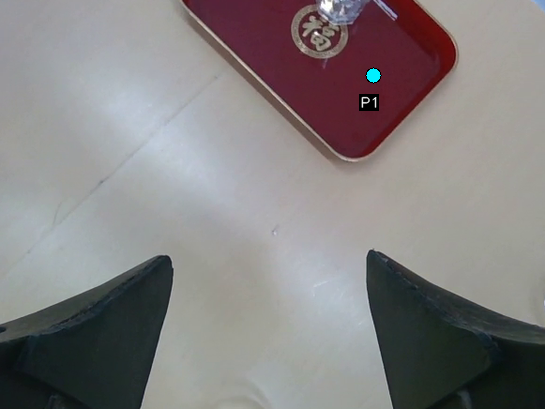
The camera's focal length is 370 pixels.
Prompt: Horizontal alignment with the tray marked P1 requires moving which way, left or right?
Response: Right

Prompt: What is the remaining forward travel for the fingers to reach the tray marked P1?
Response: 24.9 centimeters

